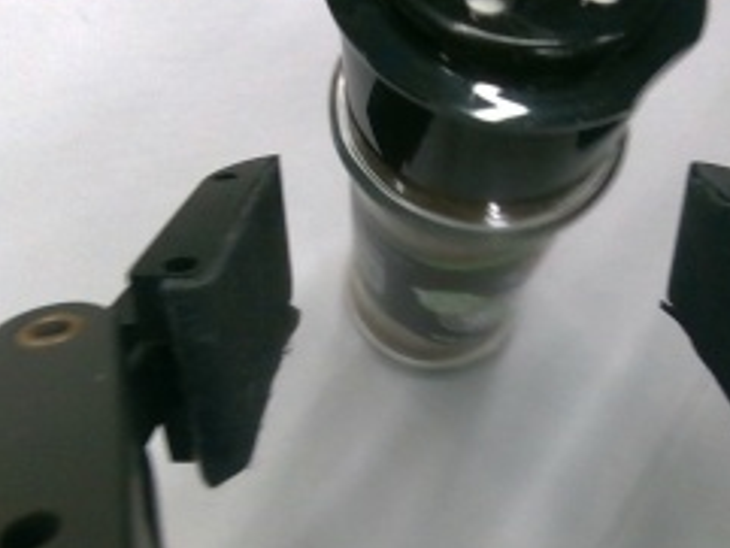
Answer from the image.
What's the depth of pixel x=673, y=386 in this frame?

roughly 15.1 centimeters

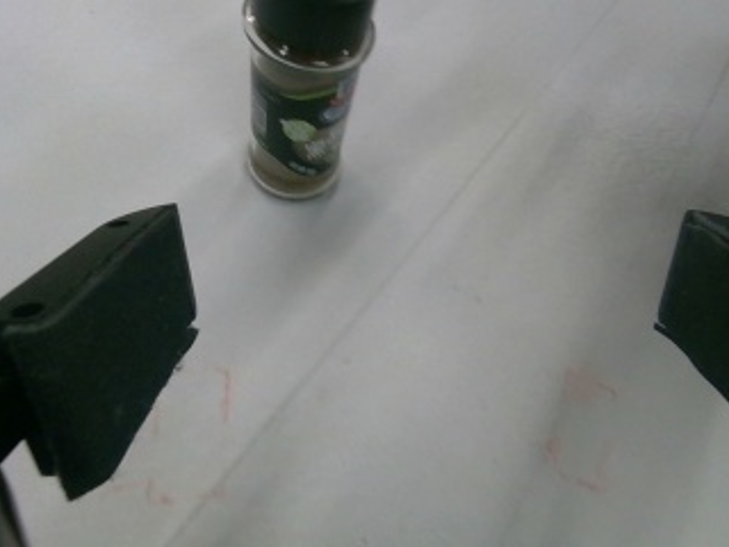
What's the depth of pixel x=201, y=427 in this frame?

roughly 17.3 centimeters

